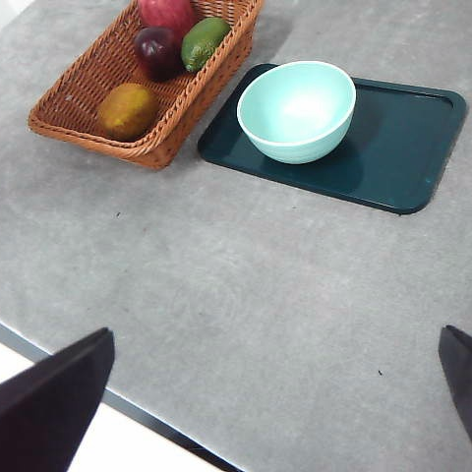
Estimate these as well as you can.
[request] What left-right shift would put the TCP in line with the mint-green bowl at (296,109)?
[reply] 0.9 inches to the right
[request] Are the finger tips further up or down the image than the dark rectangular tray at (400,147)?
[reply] down
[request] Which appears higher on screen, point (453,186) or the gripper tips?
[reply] point (453,186)
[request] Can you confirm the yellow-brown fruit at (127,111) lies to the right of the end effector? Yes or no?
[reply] no
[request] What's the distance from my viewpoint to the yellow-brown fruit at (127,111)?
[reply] ~19.5 inches
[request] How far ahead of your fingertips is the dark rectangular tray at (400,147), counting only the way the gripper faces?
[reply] ~13.9 inches
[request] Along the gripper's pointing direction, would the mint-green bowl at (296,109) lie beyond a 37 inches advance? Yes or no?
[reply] no
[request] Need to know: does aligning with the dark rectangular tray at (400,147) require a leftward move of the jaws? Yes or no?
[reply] no
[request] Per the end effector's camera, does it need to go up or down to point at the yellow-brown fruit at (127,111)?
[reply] up
